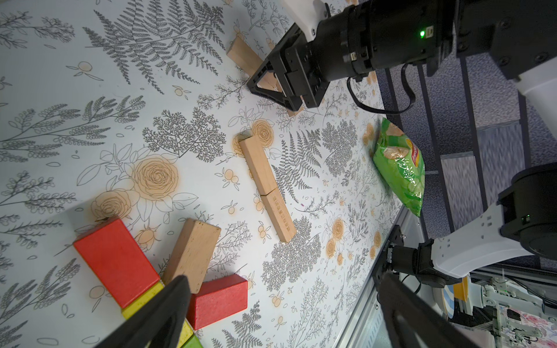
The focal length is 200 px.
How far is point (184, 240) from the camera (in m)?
0.19
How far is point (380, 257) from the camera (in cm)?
50.3
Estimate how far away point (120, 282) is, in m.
0.15
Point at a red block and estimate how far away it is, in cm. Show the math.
Location: (109, 249)
Edge pixels: (94, 228), (142, 293)
Size in the image = √((142 − 94)² + (293 − 228)²) = 81 px
Actual size ≈ 6.0 cm
Depth = focal length × actual size / size in the image = 200 × 6.0 / 81 = 14.8 cm
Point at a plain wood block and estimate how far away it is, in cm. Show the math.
Location: (194, 248)
Edge pixels: (173, 248), (209, 261)
Size in the image = √((209 − 173)² + (261 − 248)²) = 38 px
Actual size ≈ 3.7 cm
Depth = focal length × actual size / size in the image = 200 × 3.7 / 38 = 19.5 cm
